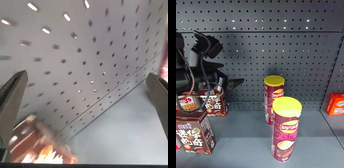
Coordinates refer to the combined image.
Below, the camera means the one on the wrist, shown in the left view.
> quick q: pixel (x=72, y=86) under 10 cm from the cam? Reply YES or NO.
NO
> how far apart pixel (x=72, y=86) and pixel (x=131, y=76)
14.2 cm
> Give me the difference in range between pixel (x=130, y=22) and pixel (x=16, y=157), the first being farther.
4.5 cm
> Can you tell how far pixel (x=103, y=103) is from the camera?
31.6 cm
> From this vantage point, how far off is pixel (x=131, y=76)?
31.6 cm
> depth of pixel (x=109, y=89) relative to pixel (x=88, y=61), how much more
8.1 cm
> Distance between pixel (x=88, y=61) and pixel (x=109, y=89) please
10.0 cm
> how far away is pixel (x=130, y=22) from pixel (x=103, y=103)
16.2 cm
